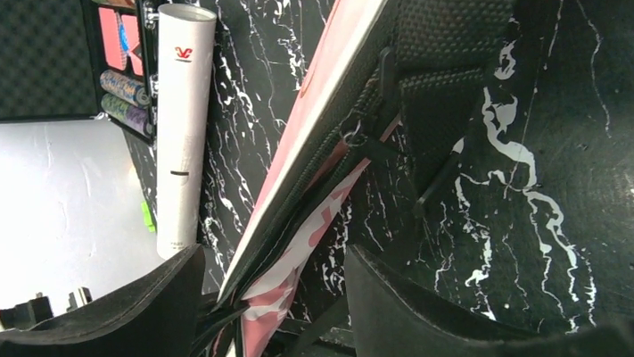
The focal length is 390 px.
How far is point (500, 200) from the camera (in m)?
0.28
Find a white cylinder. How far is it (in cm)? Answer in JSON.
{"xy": [186, 20], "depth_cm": 42.7}
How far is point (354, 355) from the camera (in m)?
0.47
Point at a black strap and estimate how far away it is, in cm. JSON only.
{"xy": [336, 314], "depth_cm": 45.2}
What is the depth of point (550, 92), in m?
0.24
